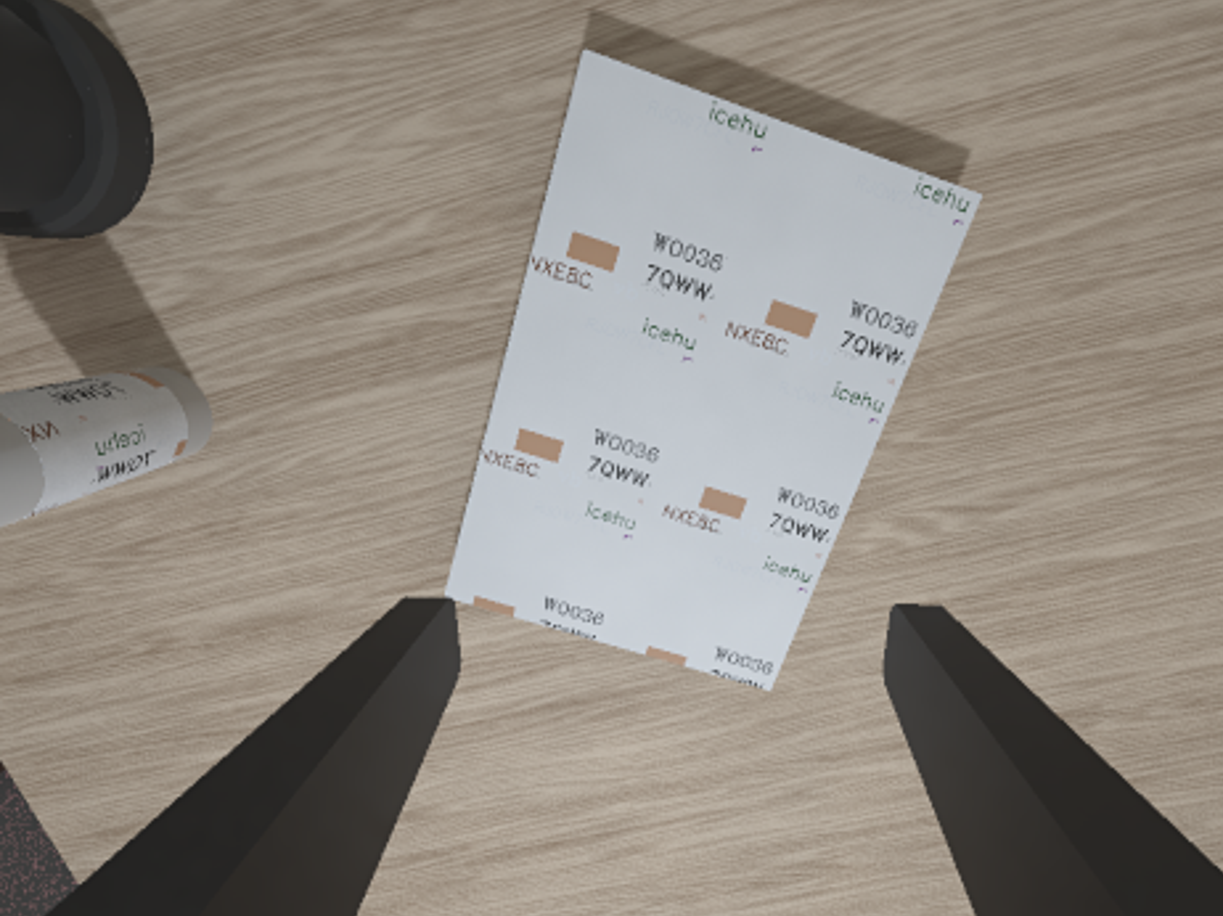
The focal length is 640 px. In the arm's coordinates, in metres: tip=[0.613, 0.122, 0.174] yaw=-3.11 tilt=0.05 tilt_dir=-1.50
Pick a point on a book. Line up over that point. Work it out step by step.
Book: pixel (697, 371)
Spot straight below the gripper: (677, 396)
Gap right in the image ≈ 0.008 m
Gap up in the image ≈ 0.010 m
Image right, in the arm's axes = (cos(yaw), sin(yaw)) = (cos(-3.11), sin(-3.11)) = (-1.000, -0.032)
Image up, in the arm's axes = (-sin(yaw), cos(yaw)) = (0.032, -1.000)
Move = gap right · image right + gap up · image up = 0.008 · (-1.000, -0.032) + 0.010 · (0.032, -1.000) = (-0.008, -0.010) m
Goal = tip + move = (0.613, 0.122) + (-0.008, -0.010) = (0.605, 0.112) m
Length of the move = √((-0.008)² + (-0.010)²) = 0.013 m
Lined up to begin with (within 0.02 m)? 0.013 < 0.02, so yes
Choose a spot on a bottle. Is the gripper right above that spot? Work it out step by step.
Bottle: pixel (93, 435)
Spot straight below the gripper: (677, 396)
Gap right in the image ≈ -0.208 m
Gap up in the image ≈ -0.011 m
Image right, in the arm's axes = (cos(yaw), sin(yaw)) = (cos(-3.11), sin(-3.11)) = (-1.000, -0.032)
Image up, in the arm's axes = (-sin(yaw), cos(yaw)) = (0.032, -1.000)
Move = gap right · image right + gap up · image up = -0.208 · (-1.000, -0.032) + (-0.011) · (0.032, -1.000) = (0.208, 0.018) m
Goal = tip + move = (0.613, 0.122) + (0.208, 0.018) = (0.821, 0.140) m
Length of the move = √(0.208² + 0.018²) = 0.209 m
Lined up (within 0.02 m)? 0.209 ≥ 0.02, so no
